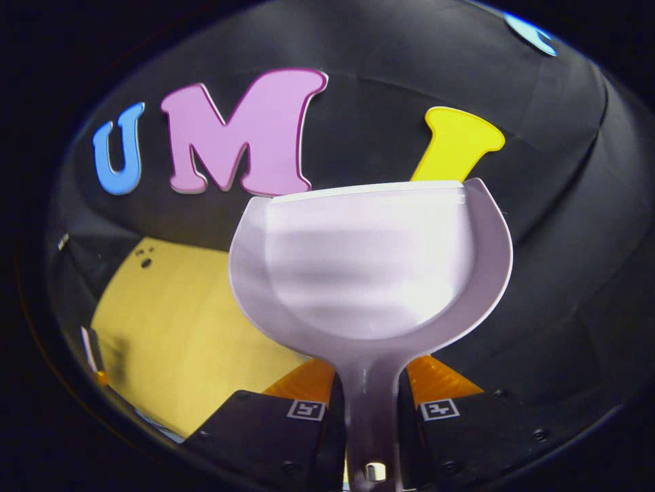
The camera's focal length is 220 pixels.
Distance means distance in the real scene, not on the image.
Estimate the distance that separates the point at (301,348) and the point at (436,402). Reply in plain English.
Roughly 8.5 centimeters.
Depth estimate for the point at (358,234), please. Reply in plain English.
I'd estimate 17.0 centimeters.
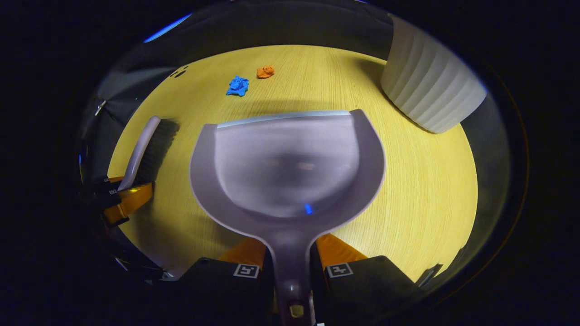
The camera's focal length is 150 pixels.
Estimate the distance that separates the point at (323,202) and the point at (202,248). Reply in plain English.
Roughly 16.7 centimeters.
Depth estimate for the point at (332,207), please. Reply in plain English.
I'd estimate 14.1 centimeters.
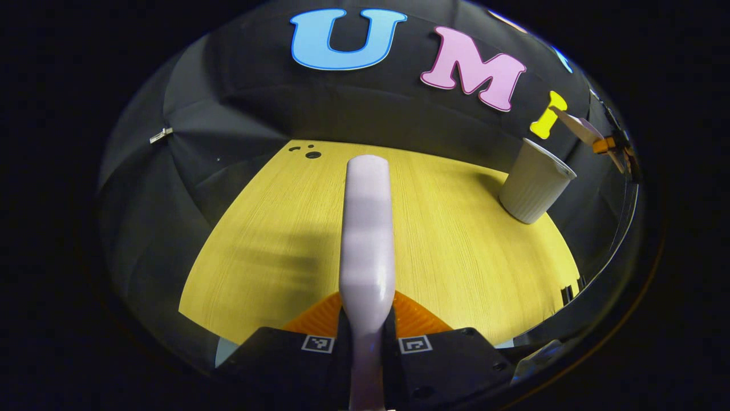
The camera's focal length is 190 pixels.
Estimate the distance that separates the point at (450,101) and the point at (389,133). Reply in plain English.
Roughly 26.9 centimeters.
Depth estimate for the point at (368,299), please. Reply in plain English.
I'd estimate 9.8 centimeters.
